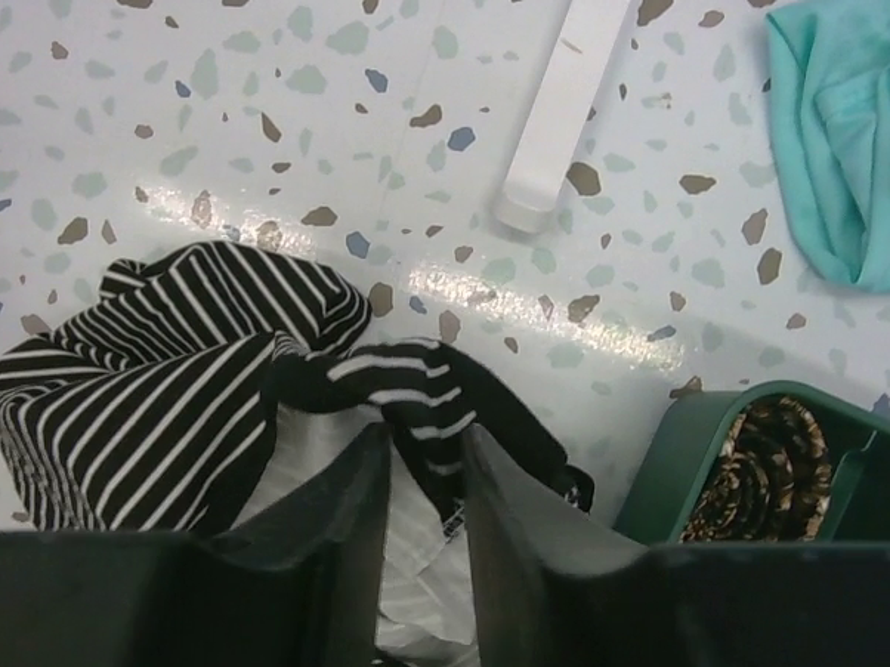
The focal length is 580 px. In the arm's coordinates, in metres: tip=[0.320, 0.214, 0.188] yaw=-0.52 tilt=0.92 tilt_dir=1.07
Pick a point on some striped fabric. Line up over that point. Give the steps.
Striped fabric: pixel (129, 414)
Spot straight below the gripper: (436, 408)
Offset right in the image: about -0.115 m
Offset up in the image: about 0.002 m
Image right, in the arm's axes = (cos(yaw), sin(yaw)) = (cos(-0.52), sin(-0.52)) = (0.868, -0.497)
Image up, in the arm's axes = (-sin(yaw), cos(yaw)) = (0.497, 0.868)
Move = offset right * image right + offset up * image up = -0.115 * (0.868, -0.497) + 0.002 * (0.497, 0.868) = (-0.099, 0.059) m
New position = tip + move = (0.320, 0.214) + (-0.099, 0.059) = (0.221, 0.273) m
Length of the move = sqrt((-0.099)^2 + 0.059^2) = 0.115 m
Lined up to begin with (within 0.02 m)? 0.115 >= 0.02, so no
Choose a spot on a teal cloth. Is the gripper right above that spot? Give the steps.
Teal cloth: pixel (828, 45)
Spot straight below the gripper: (436, 408)
Offset right in the image: about 0.202 m
Offset up in the image: about 0.187 m
Image right, in the arm's axes = (cos(yaw), sin(yaw)) = (cos(-0.52), sin(-0.52)) = (0.868, -0.497)
Image up, in the arm's axes = (-sin(yaw), cos(yaw)) = (0.497, 0.868)
Move = offset right * image right + offset up * image up = 0.202 * (0.868, -0.497) + 0.187 * (0.497, 0.868) = (0.268, 0.062) m
New position = tip + move = (0.320, 0.214) + (0.268, 0.062) = (0.588, 0.276) m
Length of the move = sqrt(0.268^2 + 0.062^2) = 0.275 m
Lined up (within 0.02 m)? 0.275 >= 0.02, so no
